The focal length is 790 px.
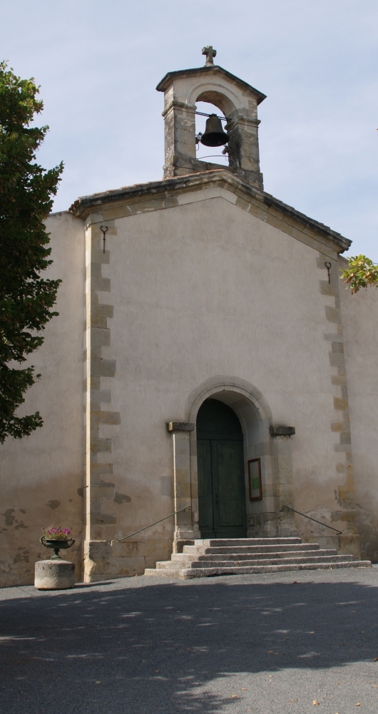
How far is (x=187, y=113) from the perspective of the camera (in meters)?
15.0

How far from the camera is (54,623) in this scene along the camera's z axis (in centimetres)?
837

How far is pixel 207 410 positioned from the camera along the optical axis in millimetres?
14710

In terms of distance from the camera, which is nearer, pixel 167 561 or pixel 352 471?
pixel 167 561

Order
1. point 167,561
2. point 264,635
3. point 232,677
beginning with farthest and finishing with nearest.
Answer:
point 167,561
point 264,635
point 232,677

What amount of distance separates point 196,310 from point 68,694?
920 cm

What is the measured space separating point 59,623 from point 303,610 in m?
2.57

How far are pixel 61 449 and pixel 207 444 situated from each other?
295 centimetres

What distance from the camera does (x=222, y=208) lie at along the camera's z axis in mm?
15027

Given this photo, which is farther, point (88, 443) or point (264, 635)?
point (88, 443)

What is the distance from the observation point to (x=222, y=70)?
15.4 meters

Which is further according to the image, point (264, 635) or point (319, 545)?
point (319, 545)

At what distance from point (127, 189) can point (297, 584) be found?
23.9 ft

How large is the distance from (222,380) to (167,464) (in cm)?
185

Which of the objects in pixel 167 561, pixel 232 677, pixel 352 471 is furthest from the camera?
pixel 352 471

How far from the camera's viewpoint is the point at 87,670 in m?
6.27

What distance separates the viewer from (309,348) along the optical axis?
15198mm

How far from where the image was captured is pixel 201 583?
10740mm

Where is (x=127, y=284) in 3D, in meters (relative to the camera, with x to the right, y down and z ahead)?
(-1.07, -1.27, 13.64)

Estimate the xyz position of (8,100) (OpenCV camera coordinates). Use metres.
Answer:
(-1.84, -2.61, 7.92)

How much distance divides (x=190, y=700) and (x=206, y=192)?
35.9 ft

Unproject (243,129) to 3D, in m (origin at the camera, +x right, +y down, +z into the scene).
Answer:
(1.10, -4.58, 15.64)

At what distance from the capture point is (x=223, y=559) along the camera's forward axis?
11.9 metres
